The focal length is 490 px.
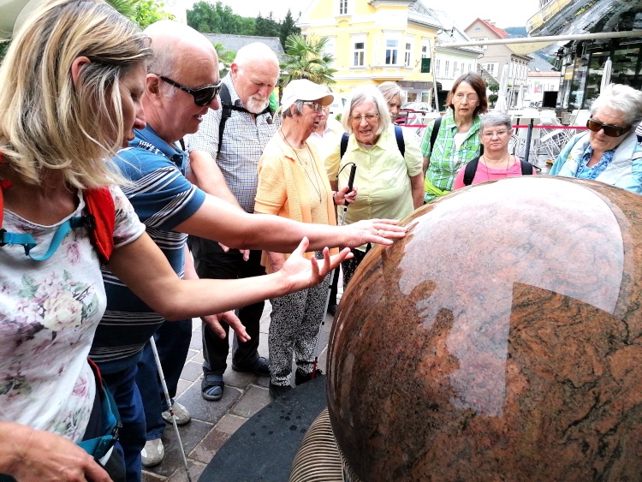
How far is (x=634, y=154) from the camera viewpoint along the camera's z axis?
11.1ft

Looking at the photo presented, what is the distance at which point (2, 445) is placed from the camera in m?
1.18

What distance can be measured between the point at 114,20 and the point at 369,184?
2.70 meters

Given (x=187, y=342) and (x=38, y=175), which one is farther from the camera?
(x=187, y=342)

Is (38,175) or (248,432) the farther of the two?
(248,432)

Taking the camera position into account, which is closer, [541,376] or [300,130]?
[541,376]

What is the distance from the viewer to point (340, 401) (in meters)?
1.55

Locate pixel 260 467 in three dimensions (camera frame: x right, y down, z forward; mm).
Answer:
(-283, 1058, 2311)

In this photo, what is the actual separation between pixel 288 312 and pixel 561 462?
253 cm

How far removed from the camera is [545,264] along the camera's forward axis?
1.28 metres

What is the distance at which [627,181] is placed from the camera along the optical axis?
3.31 meters

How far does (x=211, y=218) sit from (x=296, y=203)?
1.21 m

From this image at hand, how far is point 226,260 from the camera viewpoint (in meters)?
3.55

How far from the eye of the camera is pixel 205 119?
3283 millimetres

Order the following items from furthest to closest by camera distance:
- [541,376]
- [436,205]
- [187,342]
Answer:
[187,342] > [436,205] > [541,376]

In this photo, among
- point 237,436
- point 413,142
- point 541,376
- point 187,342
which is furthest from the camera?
point 413,142

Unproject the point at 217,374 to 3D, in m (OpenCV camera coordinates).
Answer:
(-0.80, 1.03, 3.81)

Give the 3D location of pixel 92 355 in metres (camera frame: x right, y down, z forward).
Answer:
(-0.96, 0.48, 2.08)

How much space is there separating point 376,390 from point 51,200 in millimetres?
1058

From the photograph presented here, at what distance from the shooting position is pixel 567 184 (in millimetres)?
1561

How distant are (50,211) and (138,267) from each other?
0.41 metres

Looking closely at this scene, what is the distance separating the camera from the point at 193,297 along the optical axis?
6.15ft

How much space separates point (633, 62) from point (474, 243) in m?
15.5
